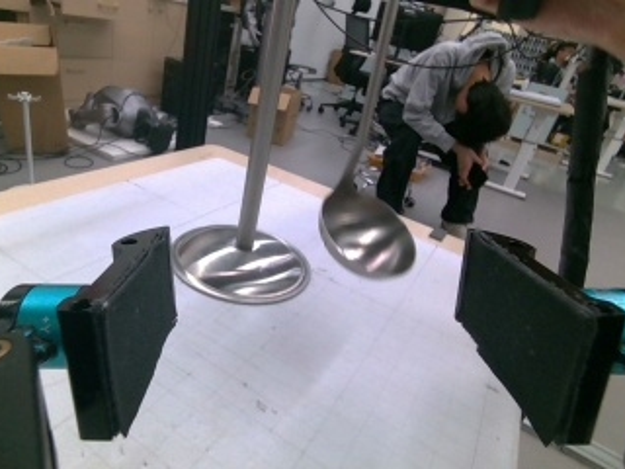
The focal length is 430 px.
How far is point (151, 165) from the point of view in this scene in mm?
648

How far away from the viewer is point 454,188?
6.980 feet

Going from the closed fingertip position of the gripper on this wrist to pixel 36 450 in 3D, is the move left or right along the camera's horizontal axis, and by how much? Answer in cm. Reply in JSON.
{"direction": "left", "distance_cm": 2.8}

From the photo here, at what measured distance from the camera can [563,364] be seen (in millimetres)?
73

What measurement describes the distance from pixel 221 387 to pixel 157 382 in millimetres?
44

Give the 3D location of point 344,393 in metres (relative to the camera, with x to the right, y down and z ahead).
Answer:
(0.023, 0.118, 0.317)

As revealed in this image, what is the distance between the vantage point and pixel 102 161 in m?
2.13

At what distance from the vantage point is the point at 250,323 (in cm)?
36.1

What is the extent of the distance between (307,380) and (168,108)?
3256 mm

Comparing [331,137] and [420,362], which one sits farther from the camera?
[331,137]

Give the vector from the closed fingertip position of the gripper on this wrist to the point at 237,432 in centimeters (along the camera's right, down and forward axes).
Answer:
(-4.8, 11.9, 15.2)

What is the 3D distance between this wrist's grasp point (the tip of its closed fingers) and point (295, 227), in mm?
430

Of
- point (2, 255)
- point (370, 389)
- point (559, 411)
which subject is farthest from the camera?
point (2, 255)

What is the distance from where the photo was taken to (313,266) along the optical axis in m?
0.47

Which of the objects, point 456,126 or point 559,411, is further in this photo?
point 456,126

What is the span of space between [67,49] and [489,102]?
2.40 meters

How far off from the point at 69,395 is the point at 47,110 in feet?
7.07

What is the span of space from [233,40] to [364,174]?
191.4 centimetres

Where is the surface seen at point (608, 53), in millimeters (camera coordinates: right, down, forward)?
(190, -117, 290)

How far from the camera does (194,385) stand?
28.8 cm

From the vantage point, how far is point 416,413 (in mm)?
319

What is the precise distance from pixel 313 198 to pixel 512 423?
1.311ft

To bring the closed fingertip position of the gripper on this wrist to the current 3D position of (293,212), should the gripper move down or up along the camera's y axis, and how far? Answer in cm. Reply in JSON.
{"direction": "up", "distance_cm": 3.8}

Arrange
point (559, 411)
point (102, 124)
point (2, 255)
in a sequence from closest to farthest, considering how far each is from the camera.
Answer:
1. point (559, 411)
2. point (2, 255)
3. point (102, 124)

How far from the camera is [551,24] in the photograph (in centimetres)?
28.3

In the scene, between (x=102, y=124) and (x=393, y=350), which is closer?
(x=393, y=350)

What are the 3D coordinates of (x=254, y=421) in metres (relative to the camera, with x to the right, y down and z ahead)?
(-0.038, 0.123, 0.277)
